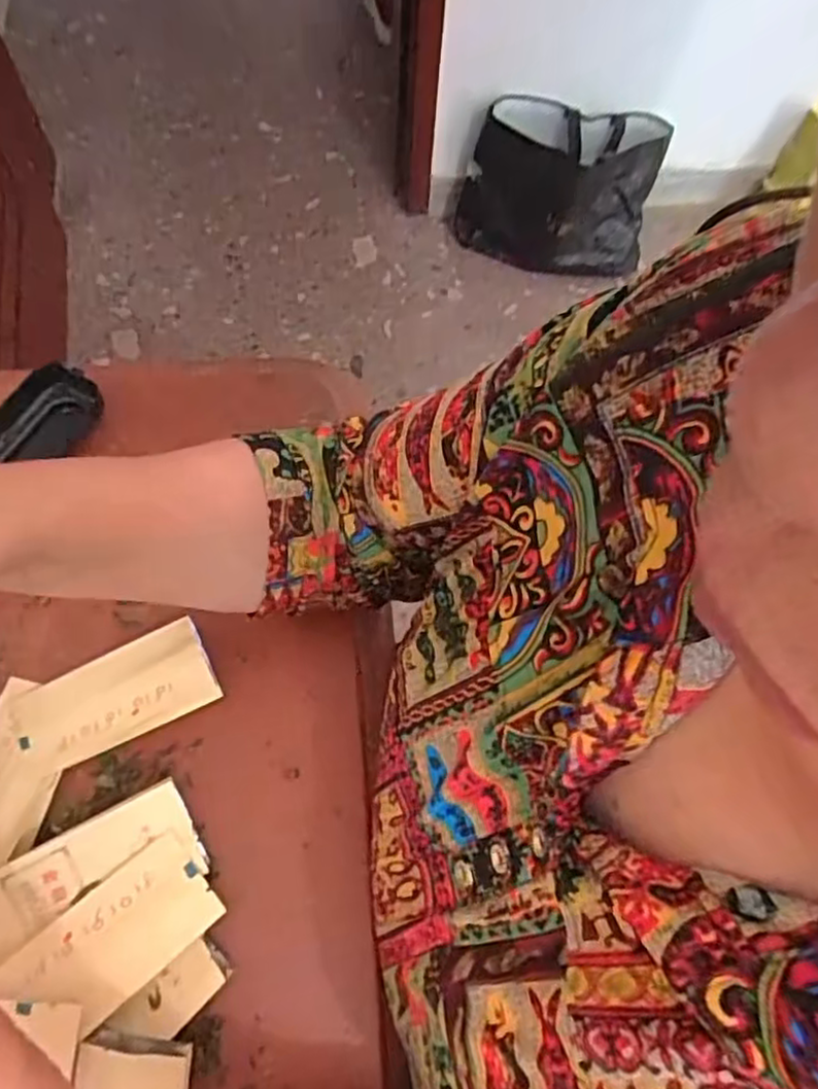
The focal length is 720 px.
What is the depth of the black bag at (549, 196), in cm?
137.0
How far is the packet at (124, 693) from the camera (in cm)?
41.0
